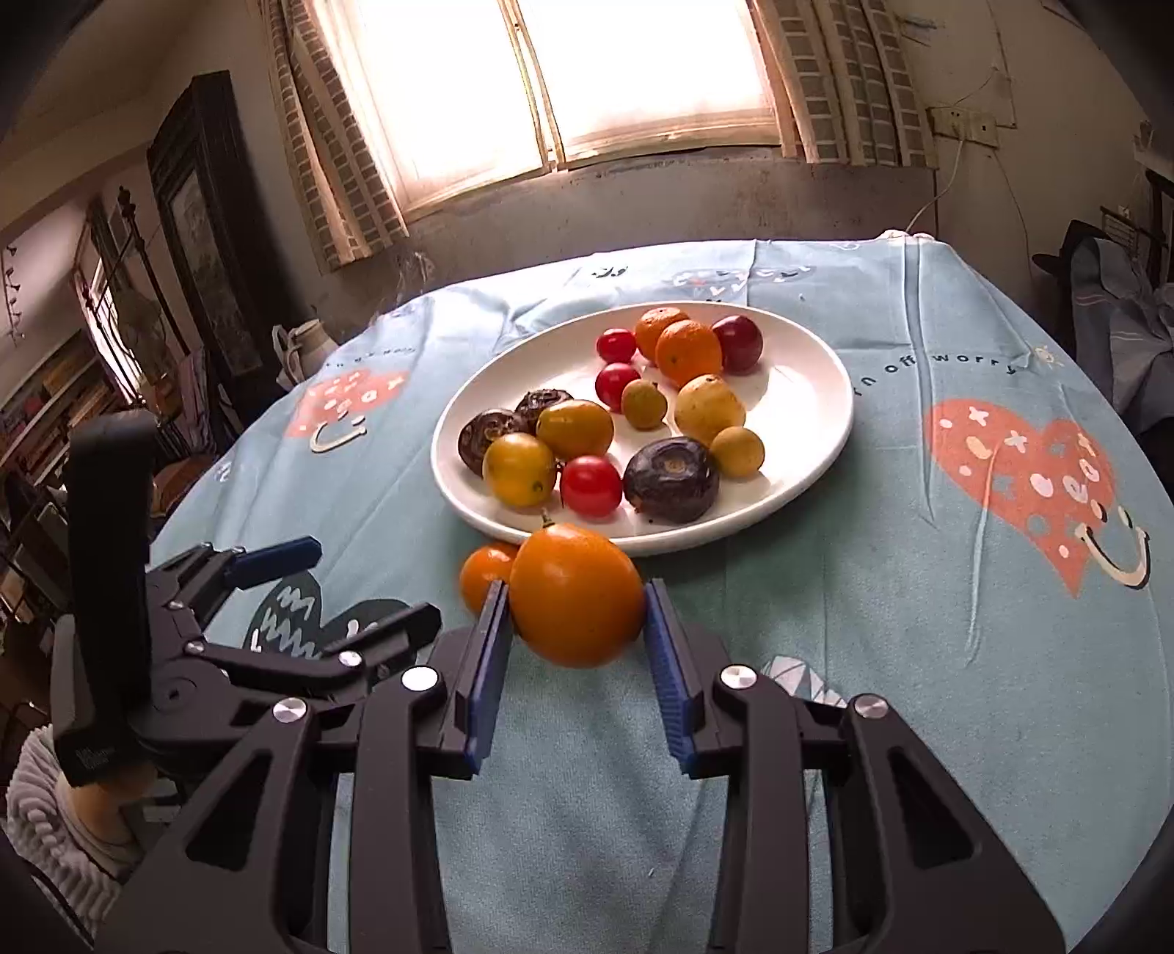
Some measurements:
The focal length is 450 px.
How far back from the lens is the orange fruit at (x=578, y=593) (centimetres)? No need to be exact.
11 centimetres.
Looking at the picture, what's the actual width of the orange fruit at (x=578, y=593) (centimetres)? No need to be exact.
3 centimetres.
